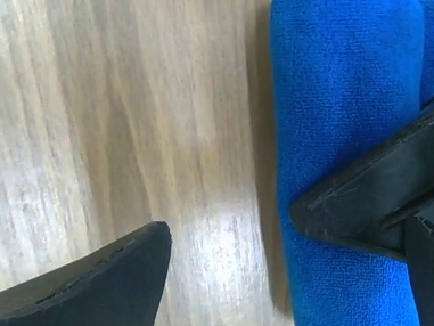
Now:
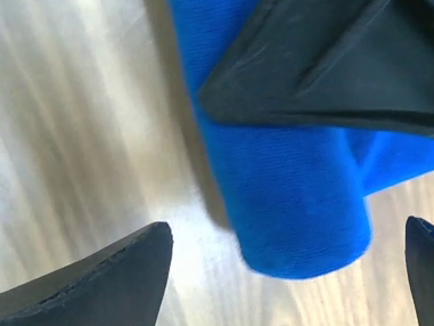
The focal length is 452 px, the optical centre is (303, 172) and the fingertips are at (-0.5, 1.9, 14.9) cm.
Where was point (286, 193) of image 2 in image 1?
[355, 308]
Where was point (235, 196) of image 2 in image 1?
[306, 299]
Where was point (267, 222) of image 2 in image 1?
out of view
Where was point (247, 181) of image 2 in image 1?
[320, 291]
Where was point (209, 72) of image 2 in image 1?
[302, 193]
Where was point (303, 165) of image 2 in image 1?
[373, 287]
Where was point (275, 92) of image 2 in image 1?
[360, 224]
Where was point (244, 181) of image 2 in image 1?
[317, 290]
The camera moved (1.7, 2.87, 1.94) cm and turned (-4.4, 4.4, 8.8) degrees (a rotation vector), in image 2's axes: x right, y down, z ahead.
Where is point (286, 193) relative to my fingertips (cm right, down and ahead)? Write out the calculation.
Match in image 1: (355, 308)
Lens distortion: small
With the camera's turn undone = (355, 308) rotated by (4.4, -4.4, -8.8) degrees = (337, 264)
Parallax in y = 264 − 193 = 71 px
Pixels from centre = 264 − 172 = 92 px
Depth = (focal length × move down − pixels from centre × move ahead) ÷ parallax = (452 × 2.87 − 92 × 1.94) ÷ 71 = (1297.24 − 178.48) ÷ 71 = 1118.76 ÷ 71 = 15.8 cm
Right of the camera = (x − centre x) × depth ÷ focal length = (286 − 303) × 15.8 ÷ 452 = -0.6 cm
Down from the camera = (y − centre y) × depth ÷ focal length = (193 − 172) × 15.8 ÷ 452 = 0.7 cm
From the fingertips = (right, down, depth) − fingertips = (-0.6, 0.7, 15.8) − (-0.5, 1.9, 14.9) = (-0.1, -1.2, 0.9) cm
If I closed now, would that point be between the fingertips? maybe
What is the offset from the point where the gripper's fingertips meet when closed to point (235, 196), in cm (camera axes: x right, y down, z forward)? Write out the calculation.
Match in image 1: (306, 299)
Lens distortion: small
With the camera's turn undone = (306, 299) rotated by (4.4, -4.4, -8.8) degrees = (288, 263)
Parallax in y = 263 − 196 = 67 px
Pixels from centre = 263 − 172 = 91 px
Depth = (focal length × move down − pixels from centre × move ahead) ÷ parallax = (452 × 2.87 − 91 × 1.94) ÷ 67 = (1297.24 − 176.54) ÷ 67 = 1120.7 ÷ 67 = 16.7 cm
Right of the camera = (x − centre x) × depth ÷ focal length = (235 − 303) × 16.7 ÷ 452 = -2.5 cm
Down from the camera = (y − centre y) × depth ÷ focal length = (196 − 172) × 16.7 ÷ 452 = 0.9 cm
From the fingertips = (right, down, depth) − fingertips = (-2.5, 0.9, 16.7) − (-0.5, 1.9, 14.9) = (-2.0, -1.0, 1.8) cm
If I closed now, would that point be between the fingertips? no
